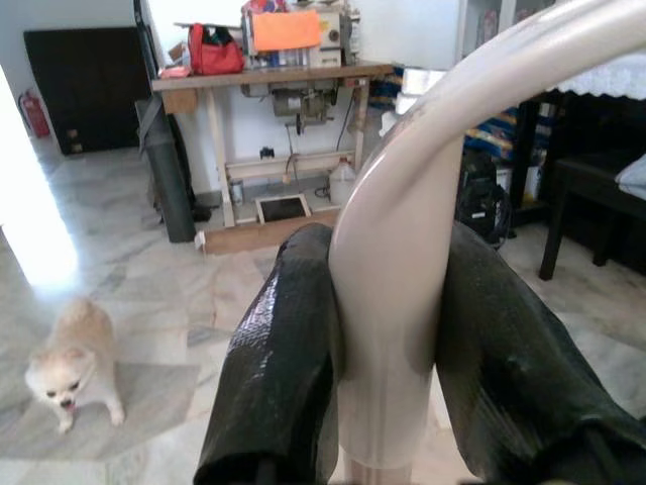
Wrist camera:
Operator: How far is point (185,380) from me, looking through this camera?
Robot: ~1123 millimetres
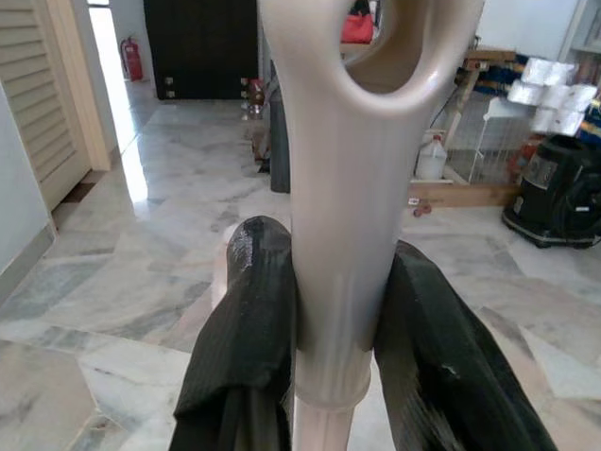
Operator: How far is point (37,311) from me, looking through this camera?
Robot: ~1169 millimetres
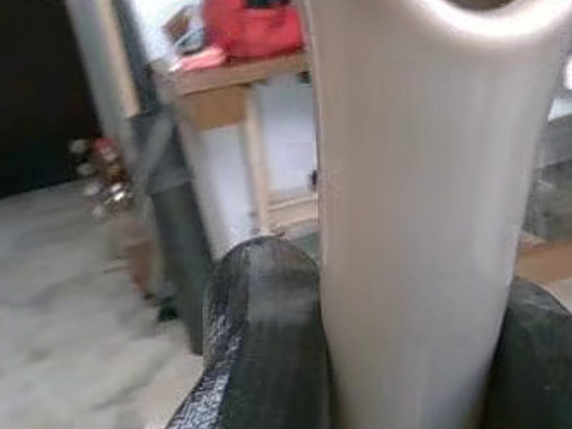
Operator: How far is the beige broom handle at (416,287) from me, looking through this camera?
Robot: ~67 millimetres
